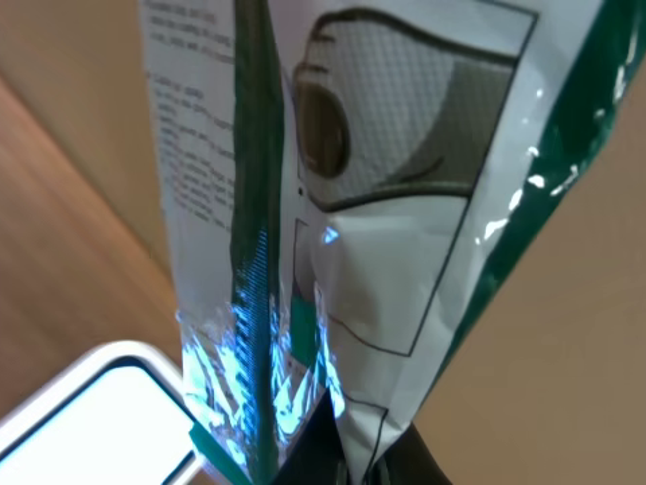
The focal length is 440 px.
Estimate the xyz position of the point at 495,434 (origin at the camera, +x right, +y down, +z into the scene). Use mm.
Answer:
(126, 140, 307)

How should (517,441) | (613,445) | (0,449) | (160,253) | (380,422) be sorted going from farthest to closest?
(160,253) → (517,441) → (613,445) → (0,449) → (380,422)

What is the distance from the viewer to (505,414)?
0.293 metres

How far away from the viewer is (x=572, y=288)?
221 mm

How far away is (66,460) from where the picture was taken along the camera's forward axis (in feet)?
0.720

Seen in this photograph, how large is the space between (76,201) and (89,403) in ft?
0.558

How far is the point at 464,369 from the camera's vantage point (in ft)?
0.943

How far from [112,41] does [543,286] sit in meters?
0.292

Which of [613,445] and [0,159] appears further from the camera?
[0,159]

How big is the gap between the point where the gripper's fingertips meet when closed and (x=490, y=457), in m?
0.290

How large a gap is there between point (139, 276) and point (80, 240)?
0.049m

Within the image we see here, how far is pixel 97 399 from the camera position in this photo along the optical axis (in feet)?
0.755

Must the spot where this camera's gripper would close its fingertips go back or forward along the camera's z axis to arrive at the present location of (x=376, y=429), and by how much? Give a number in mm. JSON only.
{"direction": "back", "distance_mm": 27}

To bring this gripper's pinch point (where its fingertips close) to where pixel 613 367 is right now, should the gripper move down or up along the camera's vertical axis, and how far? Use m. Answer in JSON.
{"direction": "down", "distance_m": 0.036}

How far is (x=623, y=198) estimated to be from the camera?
18.6 cm

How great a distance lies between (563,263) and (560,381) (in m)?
0.089

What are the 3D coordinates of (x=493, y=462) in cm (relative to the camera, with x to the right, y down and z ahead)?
(13.1, 17.0, 32.5)

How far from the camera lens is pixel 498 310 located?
25.2 centimetres

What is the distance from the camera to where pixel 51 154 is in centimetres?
33.7

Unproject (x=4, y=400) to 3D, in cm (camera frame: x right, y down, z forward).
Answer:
(-18.5, 9.2, 27.0)

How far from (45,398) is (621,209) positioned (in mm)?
285

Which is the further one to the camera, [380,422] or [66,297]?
[66,297]

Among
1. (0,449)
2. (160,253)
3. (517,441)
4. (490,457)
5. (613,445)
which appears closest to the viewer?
(0,449)

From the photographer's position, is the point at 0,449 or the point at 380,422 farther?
the point at 0,449

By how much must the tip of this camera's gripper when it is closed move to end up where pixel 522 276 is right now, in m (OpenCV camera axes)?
(0.102, -0.016, 0.137)

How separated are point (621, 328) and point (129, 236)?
34.6 cm

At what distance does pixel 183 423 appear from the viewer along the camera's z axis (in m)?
0.251
